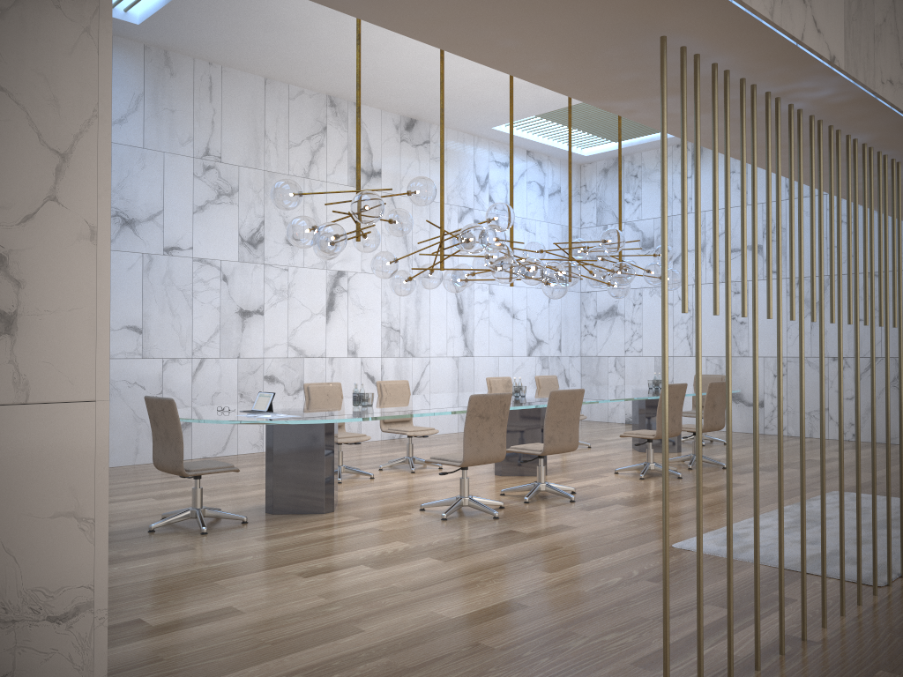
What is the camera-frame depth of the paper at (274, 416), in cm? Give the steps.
Edges: (255, 416), (298, 416)
True size across the line of sight ≈ 33.0 cm
Size in the image = 298 − 255 = 43 px
Focal length ≈ 780 px
Distance = focal length × true size / size in the image = 780 × 33.0 / 43 = 598.6 cm
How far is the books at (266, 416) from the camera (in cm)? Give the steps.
Edges: (246, 416), (292, 416)
True size across the line of sight ≈ 35.1 cm
Size in the image = 292 − 246 = 46 px
Distance = focal length × true size / size in the image = 780 × 35.1 / 46 = 595.2 cm
